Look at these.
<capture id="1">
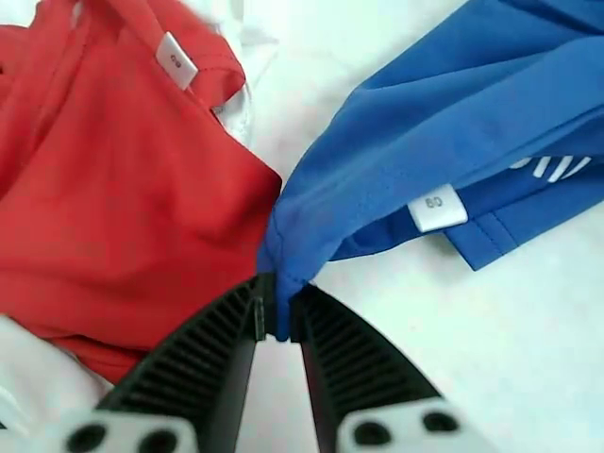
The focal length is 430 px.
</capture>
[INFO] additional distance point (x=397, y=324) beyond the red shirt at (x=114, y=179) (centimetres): 3.5
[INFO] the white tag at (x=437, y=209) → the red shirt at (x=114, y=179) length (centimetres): 11.6
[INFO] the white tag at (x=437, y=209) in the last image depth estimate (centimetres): 12.7
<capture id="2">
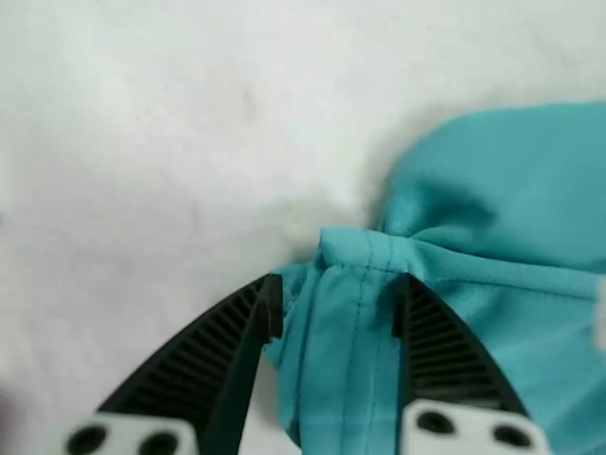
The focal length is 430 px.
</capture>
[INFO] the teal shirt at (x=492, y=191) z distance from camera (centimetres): 12.9
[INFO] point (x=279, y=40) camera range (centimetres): 13.2
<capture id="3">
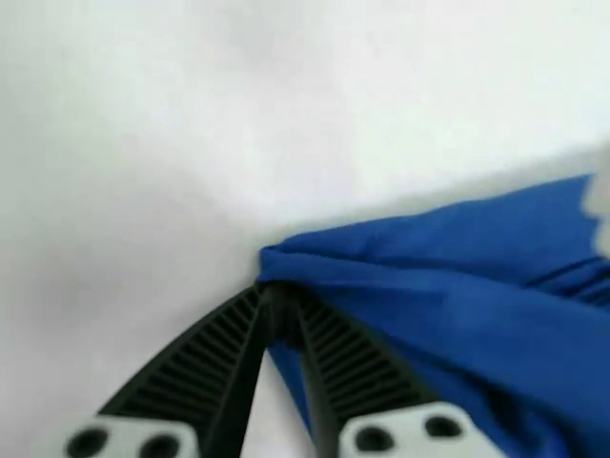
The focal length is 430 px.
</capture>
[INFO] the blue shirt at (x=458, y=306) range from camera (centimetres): 12.7
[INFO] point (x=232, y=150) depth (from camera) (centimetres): 11.3
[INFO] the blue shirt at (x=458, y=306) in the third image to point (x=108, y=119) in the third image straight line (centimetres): 10.9
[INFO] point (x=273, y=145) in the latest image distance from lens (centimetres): 11.3
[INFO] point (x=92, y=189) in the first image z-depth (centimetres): 15.9
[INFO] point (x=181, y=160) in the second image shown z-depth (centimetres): 14.4
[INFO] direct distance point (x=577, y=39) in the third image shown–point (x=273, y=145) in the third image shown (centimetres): 7.9
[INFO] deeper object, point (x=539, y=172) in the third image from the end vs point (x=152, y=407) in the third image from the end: point (x=539, y=172) in the third image from the end
